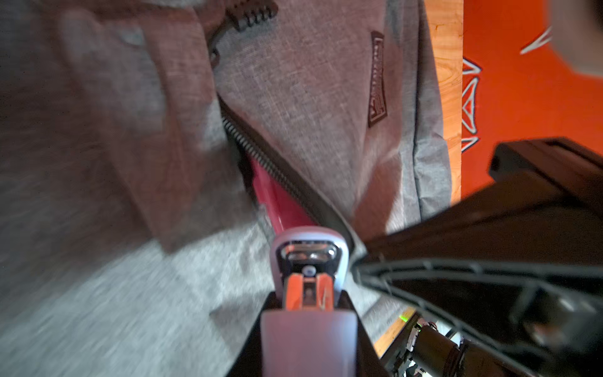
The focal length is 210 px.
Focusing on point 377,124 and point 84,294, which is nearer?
point 84,294

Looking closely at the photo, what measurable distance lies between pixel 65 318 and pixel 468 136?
64.5 cm

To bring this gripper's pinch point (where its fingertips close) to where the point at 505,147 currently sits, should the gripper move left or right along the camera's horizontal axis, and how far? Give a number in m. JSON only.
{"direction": "right", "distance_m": 0.103}

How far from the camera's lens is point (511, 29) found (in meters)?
0.387

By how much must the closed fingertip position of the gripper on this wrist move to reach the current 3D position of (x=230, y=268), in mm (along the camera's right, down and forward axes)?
(-42, -4, 28)

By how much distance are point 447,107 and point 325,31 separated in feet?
1.154

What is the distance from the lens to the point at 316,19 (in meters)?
0.116

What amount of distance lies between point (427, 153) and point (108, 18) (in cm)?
24.6

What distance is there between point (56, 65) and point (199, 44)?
0.048 metres

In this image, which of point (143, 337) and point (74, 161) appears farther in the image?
point (143, 337)

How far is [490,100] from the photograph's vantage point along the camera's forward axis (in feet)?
1.452

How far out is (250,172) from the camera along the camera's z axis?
0.114m

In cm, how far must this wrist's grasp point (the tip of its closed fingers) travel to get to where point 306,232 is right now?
3.5

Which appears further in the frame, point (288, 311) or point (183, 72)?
point (183, 72)

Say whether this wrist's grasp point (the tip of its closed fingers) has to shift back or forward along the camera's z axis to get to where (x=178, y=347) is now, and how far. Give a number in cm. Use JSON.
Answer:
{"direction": "forward", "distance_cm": 2.0}

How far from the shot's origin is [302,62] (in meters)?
0.112

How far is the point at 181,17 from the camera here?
0.085 meters

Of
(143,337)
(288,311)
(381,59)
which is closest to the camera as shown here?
(288,311)

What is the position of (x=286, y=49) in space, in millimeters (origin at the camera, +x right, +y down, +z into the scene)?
(-9, -64, 109)

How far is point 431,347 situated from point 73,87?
523 millimetres

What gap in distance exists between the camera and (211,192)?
0.354 feet

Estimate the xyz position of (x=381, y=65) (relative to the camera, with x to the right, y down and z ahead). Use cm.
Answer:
(5.2, -7.5, 14.5)

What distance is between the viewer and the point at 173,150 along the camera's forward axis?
9.3 centimetres

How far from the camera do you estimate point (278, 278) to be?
0.280 feet

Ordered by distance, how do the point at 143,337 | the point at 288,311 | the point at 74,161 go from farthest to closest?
the point at 143,337 → the point at 74,161 → the point at 288,311

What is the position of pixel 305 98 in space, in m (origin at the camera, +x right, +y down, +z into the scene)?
(0.000, -0.041, 0.111)
